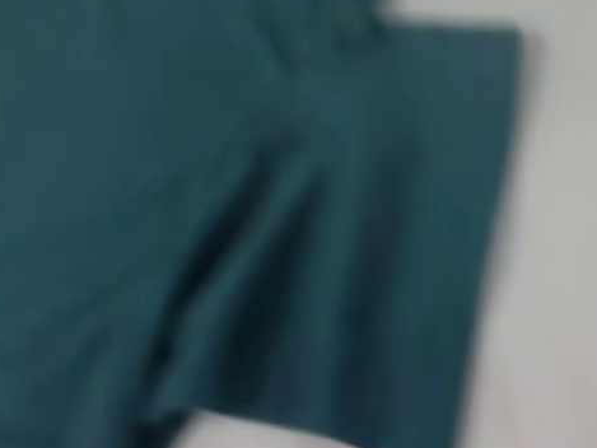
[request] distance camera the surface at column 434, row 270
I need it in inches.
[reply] 11.8 inches
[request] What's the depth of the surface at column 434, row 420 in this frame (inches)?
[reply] 11.0 inches
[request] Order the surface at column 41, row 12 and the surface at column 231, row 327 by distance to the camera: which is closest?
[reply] the surface at column 231, row 327
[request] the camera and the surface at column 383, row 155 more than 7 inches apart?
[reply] yes
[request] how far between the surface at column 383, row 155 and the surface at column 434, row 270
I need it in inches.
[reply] 2.1 inches
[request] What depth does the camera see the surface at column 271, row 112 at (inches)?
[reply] 13.6 inches
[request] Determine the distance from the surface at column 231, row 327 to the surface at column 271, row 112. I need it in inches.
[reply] 4.0 inches
